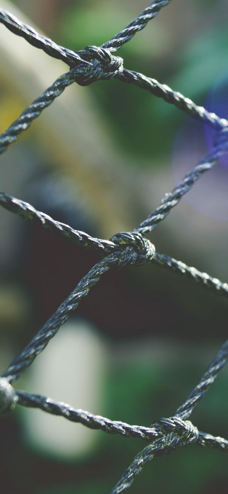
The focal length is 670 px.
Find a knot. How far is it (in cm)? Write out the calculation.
Pixel: (97, 65)
Endpoints: (71, 70), (122, 60)
Span in pixels = sqrt((122 - 71)**2 + (70 - 60)**2) = 52 px
Real span ~ 1.1 cm
Depth = focal length * real span / span in pixels = 670 * 1.1 / 52 = 14.2 cm
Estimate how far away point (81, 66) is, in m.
0.141
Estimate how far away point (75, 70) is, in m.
0.141
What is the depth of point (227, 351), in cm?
16.4
